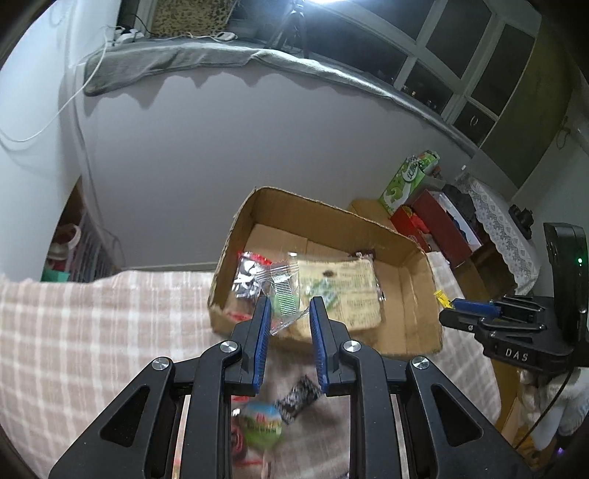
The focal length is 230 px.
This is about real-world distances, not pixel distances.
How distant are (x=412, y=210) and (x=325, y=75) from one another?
61.3cm

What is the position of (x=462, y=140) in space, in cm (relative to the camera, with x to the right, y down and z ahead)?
(78.3, -47.4, 72.8)

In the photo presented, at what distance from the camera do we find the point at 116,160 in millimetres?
446

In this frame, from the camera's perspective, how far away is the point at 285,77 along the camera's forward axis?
432mm

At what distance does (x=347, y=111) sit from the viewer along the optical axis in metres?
0.551

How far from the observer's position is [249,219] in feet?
0.926

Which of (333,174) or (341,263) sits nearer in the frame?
(341,263)

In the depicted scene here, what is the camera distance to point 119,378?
0.471 feet

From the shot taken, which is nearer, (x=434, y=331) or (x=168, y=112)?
(x=434, y=331)

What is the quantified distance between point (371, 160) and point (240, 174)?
45.3 centimetres

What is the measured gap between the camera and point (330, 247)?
32.4 centimetres

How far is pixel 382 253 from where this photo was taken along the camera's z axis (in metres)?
0.323

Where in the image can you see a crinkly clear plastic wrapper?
[284, 291]

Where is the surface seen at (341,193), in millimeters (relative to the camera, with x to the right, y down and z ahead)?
(196, -195, 838)

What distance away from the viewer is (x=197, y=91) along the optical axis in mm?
400

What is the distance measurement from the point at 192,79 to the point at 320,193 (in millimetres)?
574

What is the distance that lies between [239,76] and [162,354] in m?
0.539

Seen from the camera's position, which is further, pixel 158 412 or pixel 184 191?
pixel 184 191
